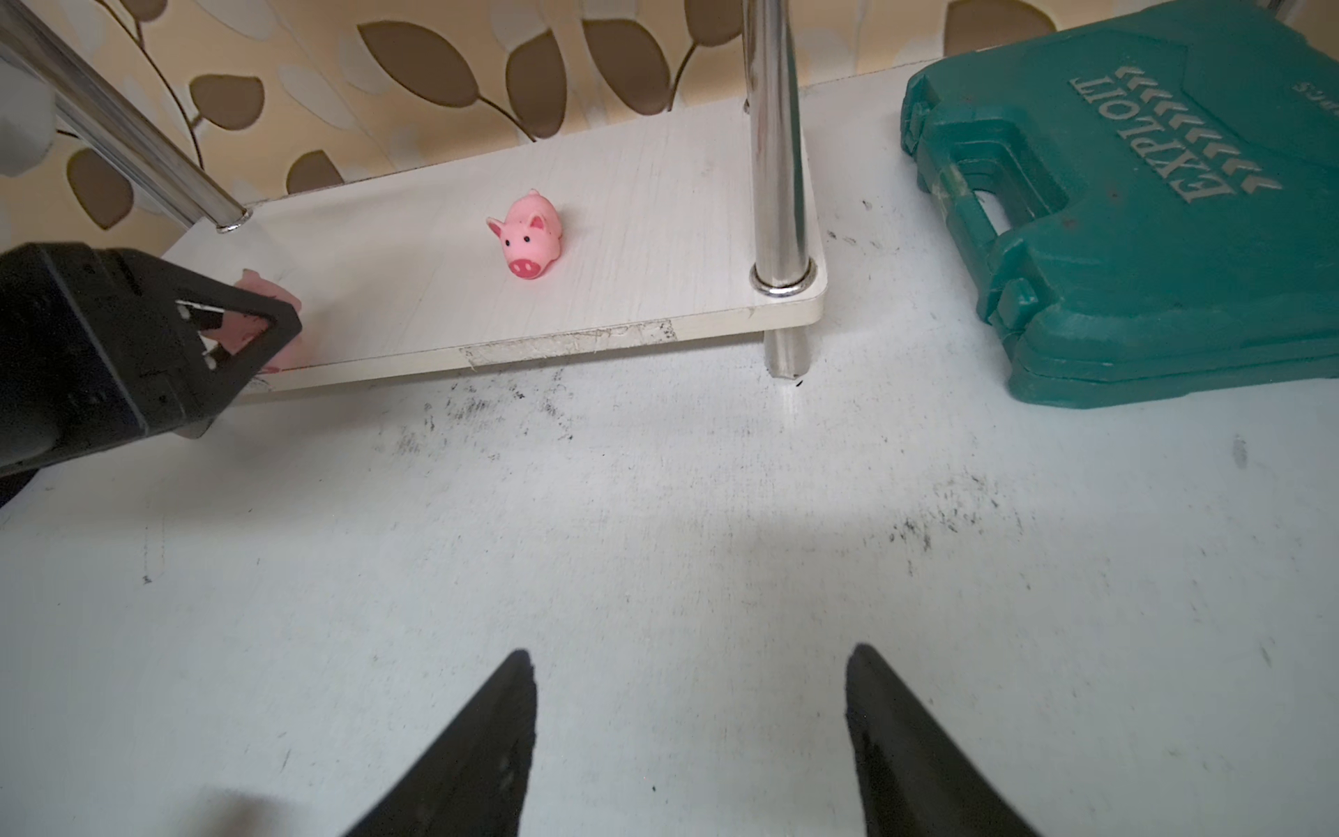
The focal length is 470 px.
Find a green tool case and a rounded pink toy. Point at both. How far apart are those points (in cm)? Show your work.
Green tool case: pixel (1146, 132), depth: about 23.1 cm
Rounded pink toy: pixel (527, 234), depth: about 26.3 cm
Difference in the image plane: about 31.8 cm
Depth difference = 26.3 - 23.1 = 3.2 cm
Distance = sqrt(difference in the image plane^2 + depth difference^2) = sqrt(31.8^2 + 3.2^2) = 32.0 cm
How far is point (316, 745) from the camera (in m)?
0.23
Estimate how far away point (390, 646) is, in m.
0.24
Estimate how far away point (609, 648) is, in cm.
21.9
